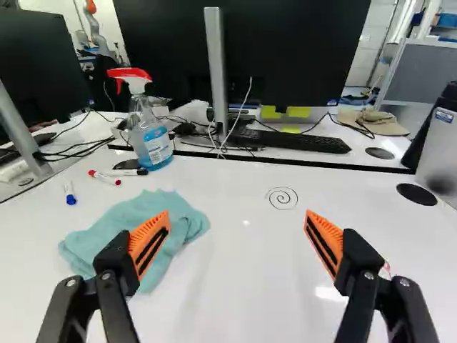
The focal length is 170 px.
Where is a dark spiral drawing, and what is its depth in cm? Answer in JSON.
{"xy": [282, 197], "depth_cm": 42.7}
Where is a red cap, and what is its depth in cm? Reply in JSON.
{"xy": [93, 173], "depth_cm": 48.4}
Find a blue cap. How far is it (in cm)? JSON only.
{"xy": [71, 201], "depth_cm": 39.6}
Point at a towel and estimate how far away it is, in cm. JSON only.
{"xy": [179, 221], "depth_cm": 30.2}
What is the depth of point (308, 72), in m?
0.541
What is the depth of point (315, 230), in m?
0.155
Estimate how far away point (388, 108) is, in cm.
191.9
